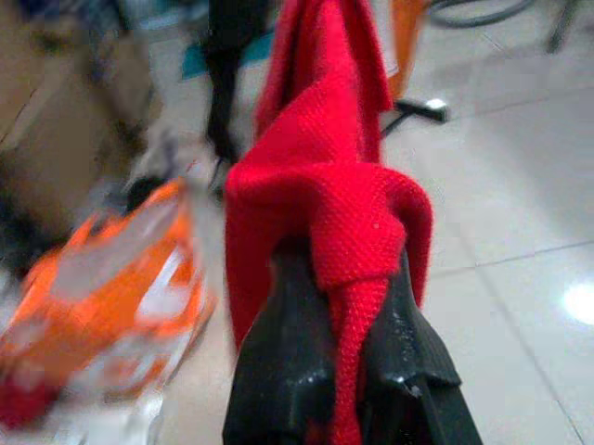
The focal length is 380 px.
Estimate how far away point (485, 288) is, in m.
0.842
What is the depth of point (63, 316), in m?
0.578
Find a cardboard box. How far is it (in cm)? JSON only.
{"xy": [62, 144], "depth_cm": 86.9}
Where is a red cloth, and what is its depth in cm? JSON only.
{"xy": [312, 180], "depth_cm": 7.4}
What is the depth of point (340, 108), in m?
0.097
